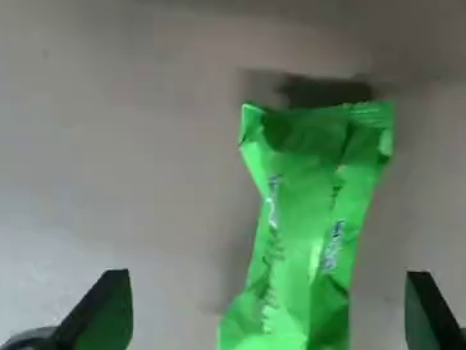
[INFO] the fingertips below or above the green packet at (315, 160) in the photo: Below
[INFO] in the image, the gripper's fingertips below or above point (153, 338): Above
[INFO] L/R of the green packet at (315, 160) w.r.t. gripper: Right
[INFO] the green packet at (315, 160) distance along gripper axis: 1.0 in
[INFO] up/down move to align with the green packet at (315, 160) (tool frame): Up: 1.3 in
